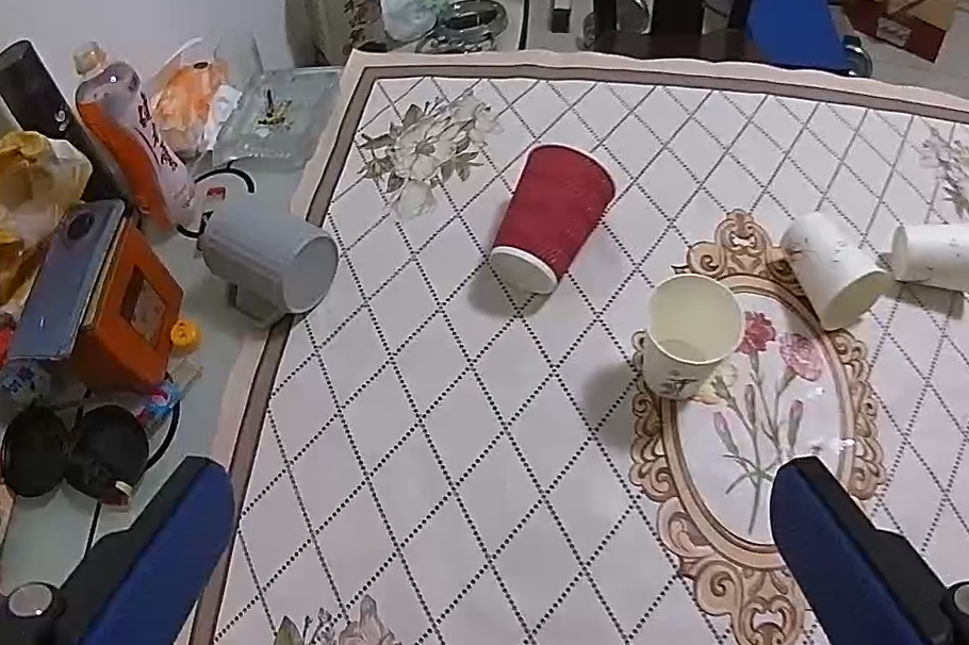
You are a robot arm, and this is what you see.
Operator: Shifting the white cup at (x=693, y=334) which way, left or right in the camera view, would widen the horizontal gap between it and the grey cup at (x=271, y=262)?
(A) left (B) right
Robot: B
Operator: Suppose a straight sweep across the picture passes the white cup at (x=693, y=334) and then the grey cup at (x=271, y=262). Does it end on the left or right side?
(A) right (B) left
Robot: B
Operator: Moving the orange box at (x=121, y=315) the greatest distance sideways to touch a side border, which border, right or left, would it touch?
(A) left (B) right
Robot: B
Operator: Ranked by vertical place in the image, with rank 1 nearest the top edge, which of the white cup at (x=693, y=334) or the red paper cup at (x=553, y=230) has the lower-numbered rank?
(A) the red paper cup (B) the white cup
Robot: A
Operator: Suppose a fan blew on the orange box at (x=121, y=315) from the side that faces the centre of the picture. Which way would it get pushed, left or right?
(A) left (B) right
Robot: A
